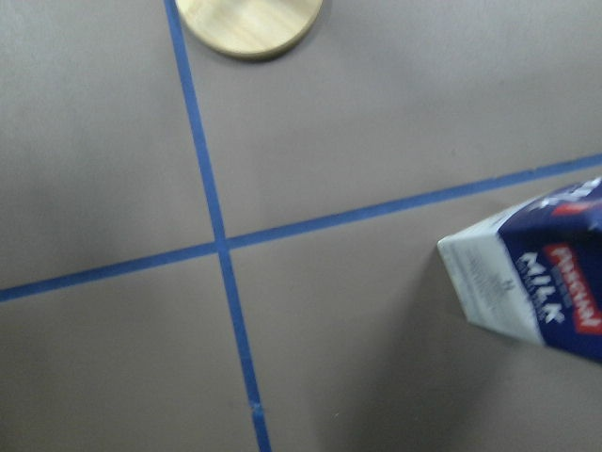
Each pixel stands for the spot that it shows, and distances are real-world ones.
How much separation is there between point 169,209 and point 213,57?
0.435ft

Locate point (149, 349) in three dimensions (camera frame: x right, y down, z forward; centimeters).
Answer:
(-12.3, 9.8, 35.4)

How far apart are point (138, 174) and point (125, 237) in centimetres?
5.3

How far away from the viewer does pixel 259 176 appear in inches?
14.28

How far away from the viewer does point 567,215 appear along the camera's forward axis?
196 millimetres

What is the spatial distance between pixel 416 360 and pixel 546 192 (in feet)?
0.58

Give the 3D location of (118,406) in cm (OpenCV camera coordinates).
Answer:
(-14.8, 14.3, 35.2)

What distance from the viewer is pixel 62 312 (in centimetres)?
35.6

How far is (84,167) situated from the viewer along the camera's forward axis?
363 mm

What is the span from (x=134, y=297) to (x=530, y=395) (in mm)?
330

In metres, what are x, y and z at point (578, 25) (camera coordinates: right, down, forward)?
(0.236, -0.172, 0.369)

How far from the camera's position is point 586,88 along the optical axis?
1.202ft

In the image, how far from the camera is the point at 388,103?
0.37 metres

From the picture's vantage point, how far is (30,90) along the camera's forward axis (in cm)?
36.6

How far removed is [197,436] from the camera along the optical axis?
35.1 centimetres

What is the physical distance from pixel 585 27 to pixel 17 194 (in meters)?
0.50

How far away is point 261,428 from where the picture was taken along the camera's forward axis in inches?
13.82

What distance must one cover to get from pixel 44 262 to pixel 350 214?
0.834ft
